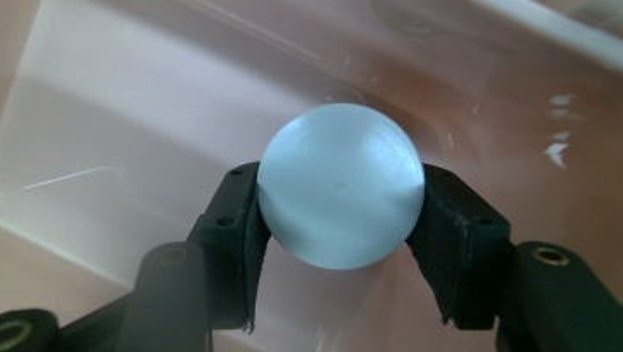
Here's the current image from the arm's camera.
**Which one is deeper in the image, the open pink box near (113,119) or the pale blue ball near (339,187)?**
The open pink box.

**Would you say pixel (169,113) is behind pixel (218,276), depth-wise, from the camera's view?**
Yes.

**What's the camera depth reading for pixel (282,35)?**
17.1 cm.

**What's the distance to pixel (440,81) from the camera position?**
17.2 cm.

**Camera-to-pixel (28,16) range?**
17.2 cm.

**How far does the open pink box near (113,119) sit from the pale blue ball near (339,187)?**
14.3 cm.

